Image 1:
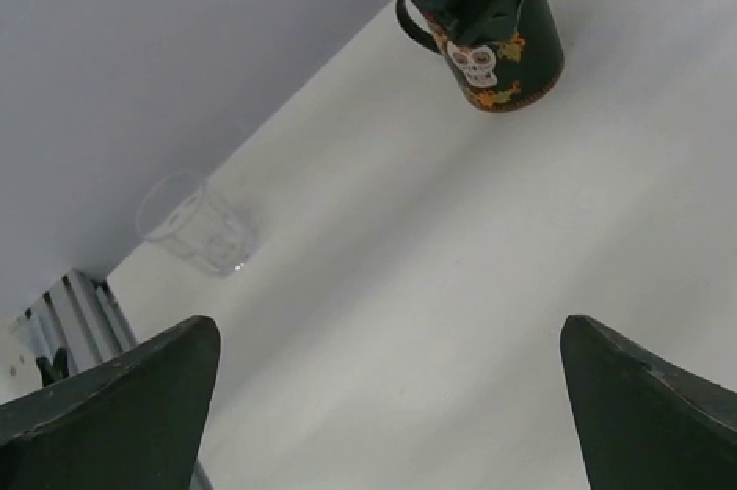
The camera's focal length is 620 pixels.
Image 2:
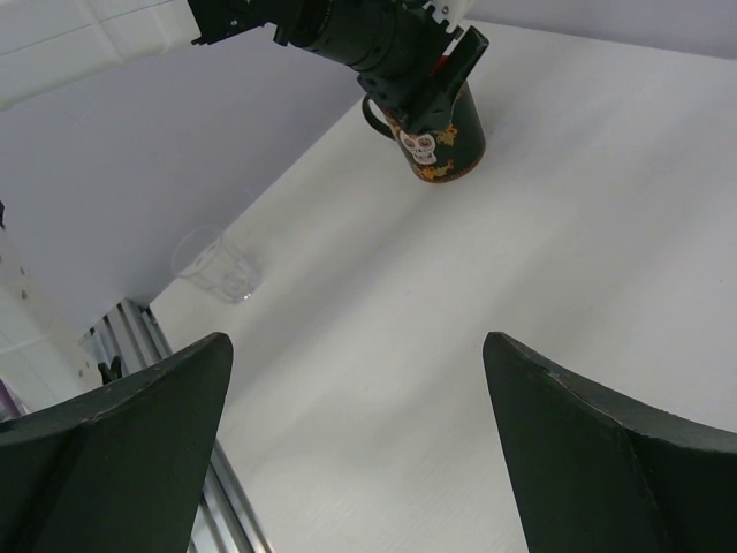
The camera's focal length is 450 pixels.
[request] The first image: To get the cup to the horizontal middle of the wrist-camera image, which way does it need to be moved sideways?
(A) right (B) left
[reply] (A) right
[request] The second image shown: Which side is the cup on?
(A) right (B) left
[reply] (B) left
